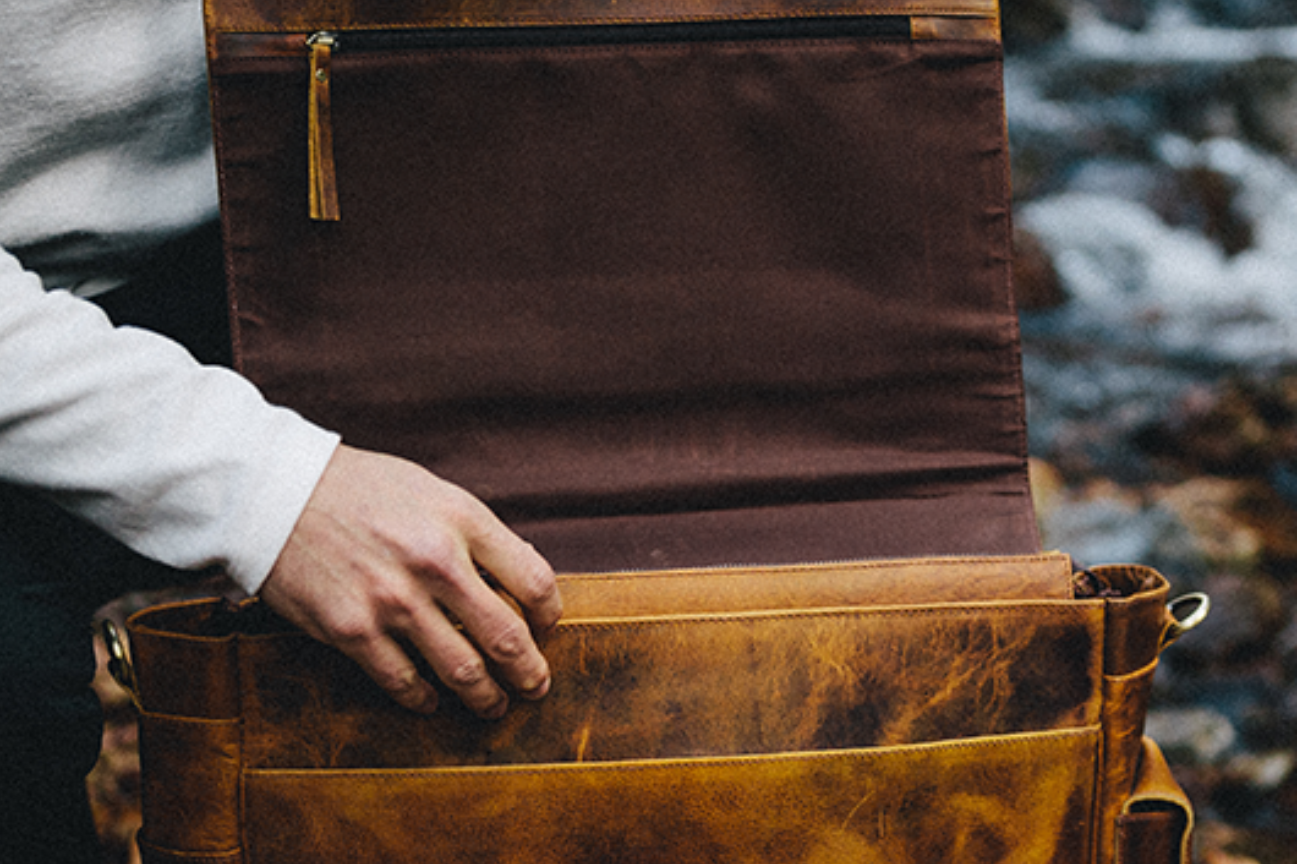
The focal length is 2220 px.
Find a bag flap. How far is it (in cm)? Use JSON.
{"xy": [637, 219], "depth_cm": 98.4}
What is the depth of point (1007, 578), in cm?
91.6
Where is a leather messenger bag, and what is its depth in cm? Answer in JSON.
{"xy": [737, 581], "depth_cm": 90.5}
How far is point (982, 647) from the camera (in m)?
0.91
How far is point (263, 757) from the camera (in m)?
0.90
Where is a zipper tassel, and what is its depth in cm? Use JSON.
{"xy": [321, 130], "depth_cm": 95.3}
